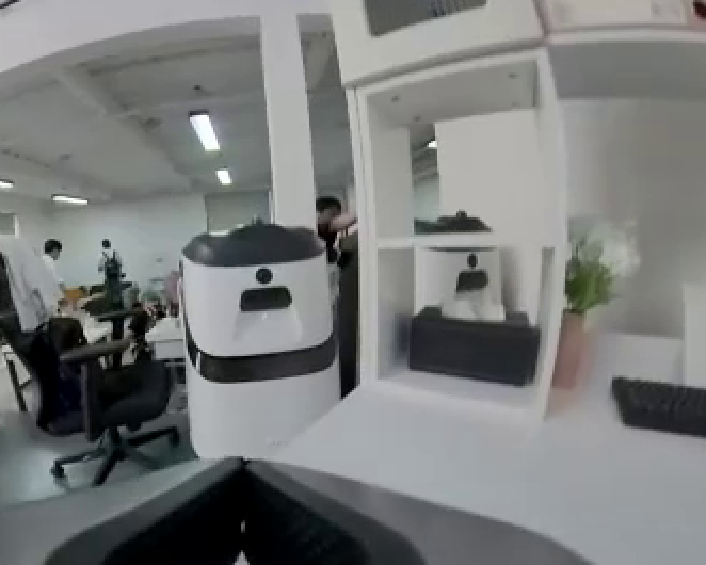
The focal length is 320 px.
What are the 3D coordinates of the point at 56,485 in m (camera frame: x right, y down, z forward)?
(-1.226, 0.907, 0.840)

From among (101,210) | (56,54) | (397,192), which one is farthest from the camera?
(101,210)

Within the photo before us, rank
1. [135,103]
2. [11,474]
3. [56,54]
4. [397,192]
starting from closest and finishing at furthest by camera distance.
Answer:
[397,192]
[11,474]
[56,54]
[135,103]

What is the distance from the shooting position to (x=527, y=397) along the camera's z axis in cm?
50.0

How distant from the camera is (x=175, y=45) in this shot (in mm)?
1860

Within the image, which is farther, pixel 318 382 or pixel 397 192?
pixel 318 382

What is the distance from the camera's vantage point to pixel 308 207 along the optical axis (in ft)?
5.757

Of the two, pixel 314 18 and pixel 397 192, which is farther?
pixel 314 18

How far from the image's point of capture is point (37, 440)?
1.089 m

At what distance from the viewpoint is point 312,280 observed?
1058 millimetres

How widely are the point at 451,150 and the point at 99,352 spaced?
190.5cm

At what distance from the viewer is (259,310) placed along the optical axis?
0.986 m

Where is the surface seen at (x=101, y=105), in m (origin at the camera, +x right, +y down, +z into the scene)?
(-2.014, -1.606, 2.004)

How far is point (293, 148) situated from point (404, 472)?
168.8cm

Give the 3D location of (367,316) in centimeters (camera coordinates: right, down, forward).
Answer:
(2.6, 5.7, 55.4)

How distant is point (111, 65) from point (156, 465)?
111.87 inches

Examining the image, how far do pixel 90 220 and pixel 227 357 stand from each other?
4752mm

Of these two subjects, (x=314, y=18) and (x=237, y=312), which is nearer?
(x=237, y=312)

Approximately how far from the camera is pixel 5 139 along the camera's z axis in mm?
2051

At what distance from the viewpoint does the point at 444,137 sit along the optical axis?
1.818 meters

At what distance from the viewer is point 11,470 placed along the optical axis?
81.3 cm

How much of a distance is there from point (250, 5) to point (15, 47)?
1.494 meters

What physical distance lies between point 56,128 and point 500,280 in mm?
4178
